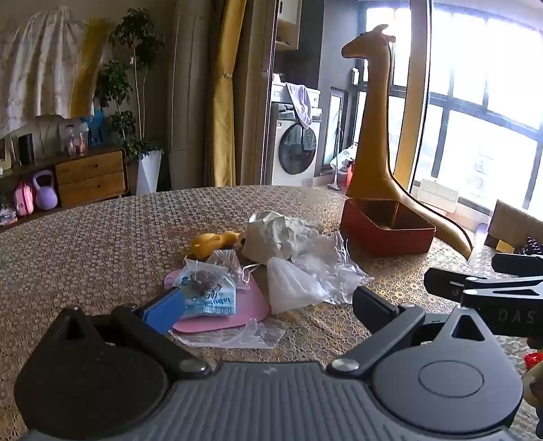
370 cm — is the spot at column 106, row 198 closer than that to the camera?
Yes.

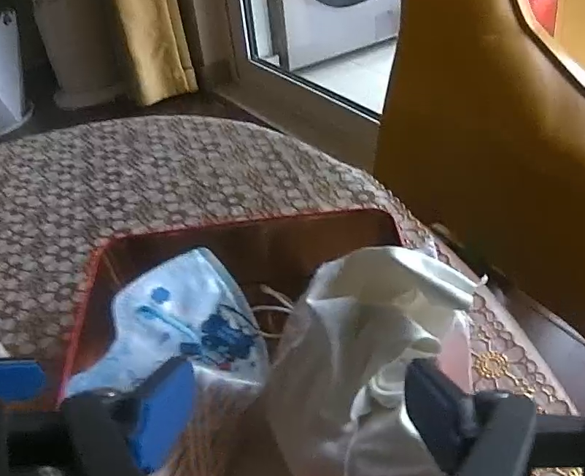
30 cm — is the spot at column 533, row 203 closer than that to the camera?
No.

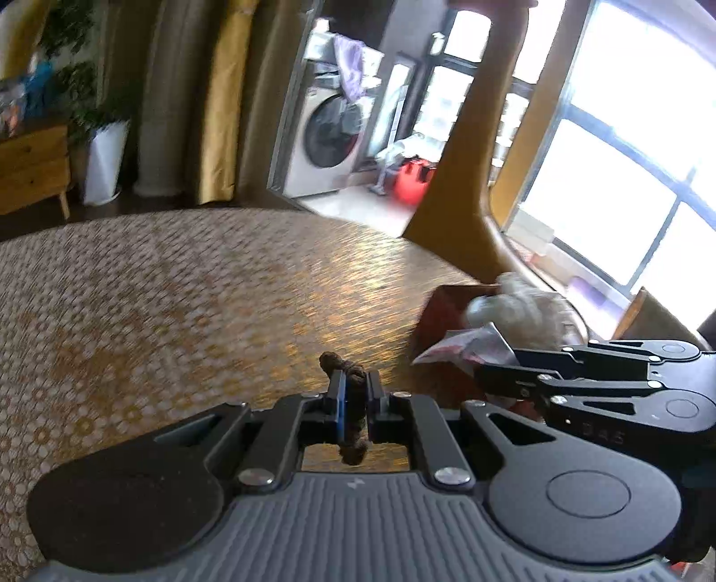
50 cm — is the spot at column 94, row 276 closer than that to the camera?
Yes.

